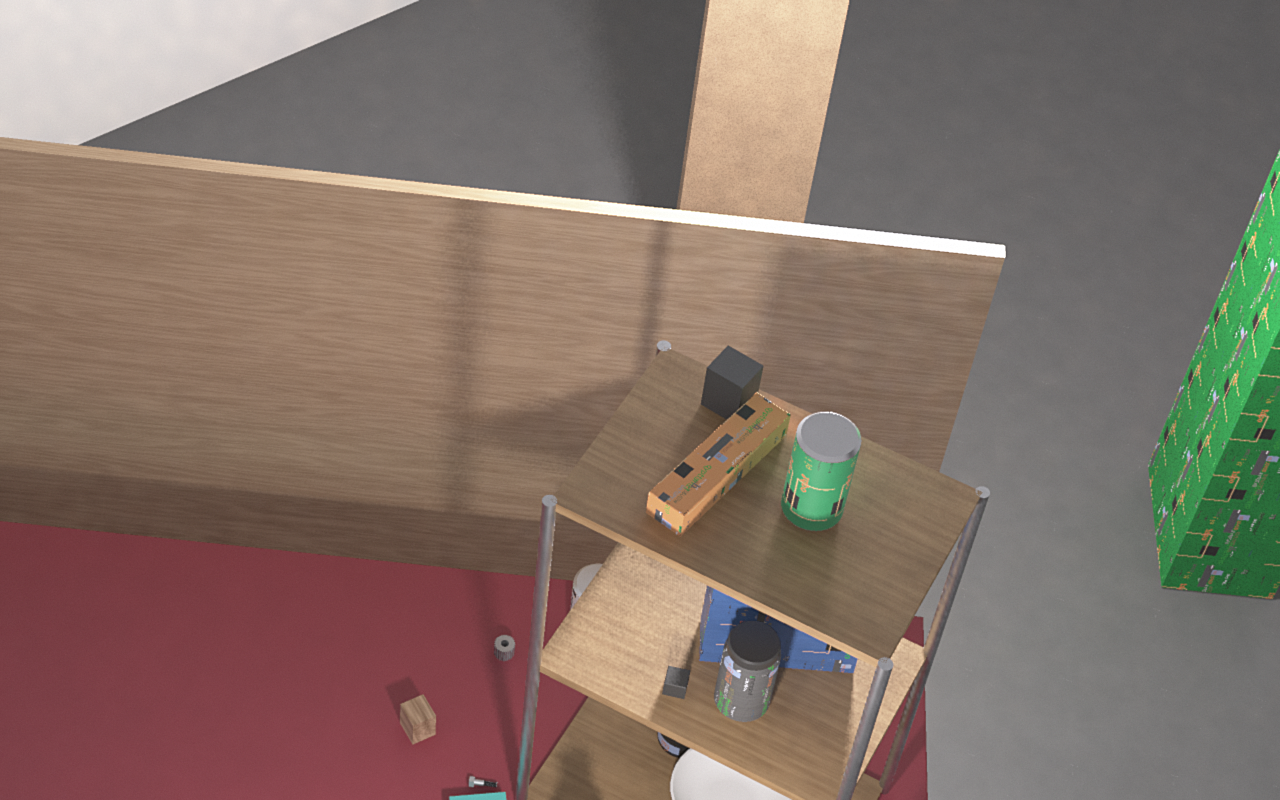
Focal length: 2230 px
The block at [676, 682] closer than 550 centimetres to the lens? (yes/no)
yes

Looking at this photo, would you say the box at [717, 464] is nearer to the camera than the point at [609, 726]? (yes/no)
yes

What's the depth of the point at [714, 170] in this frame? No need to be exact.
roughly 417 centimetres

Need to know if the point at [588, 167] is further from the camera than the point at [1083, 604]. (yes/no)
yes

I need to know which of the point at [608, 442] and the point at [919, 631] is farther from the camera.
the point at [919, 631]

